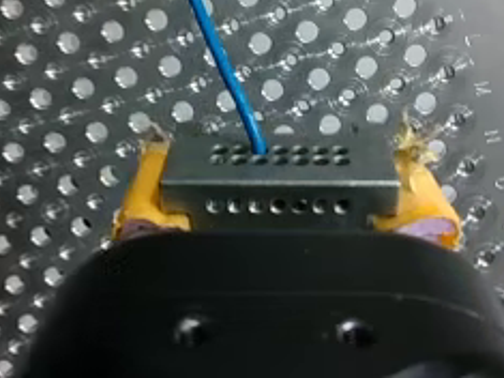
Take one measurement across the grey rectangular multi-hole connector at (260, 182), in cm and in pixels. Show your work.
Physical size ≈ 4.3 cm
Edge pixels: (161, 182), (397, 182)
Size in the image = 397 - 161 = 236 px
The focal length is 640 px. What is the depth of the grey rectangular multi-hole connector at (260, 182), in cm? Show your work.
Depth = focal length × physical size / size in the image = 640 × 4.3 / 236 = 11.7 cm
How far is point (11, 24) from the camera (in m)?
0.278
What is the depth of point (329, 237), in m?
0.089
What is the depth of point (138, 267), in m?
0.083
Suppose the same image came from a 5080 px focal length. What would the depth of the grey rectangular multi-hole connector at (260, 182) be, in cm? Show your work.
Depth = focal length × physical size / size in the image = 5080 × 4.3 / 236 = 92.6 cm
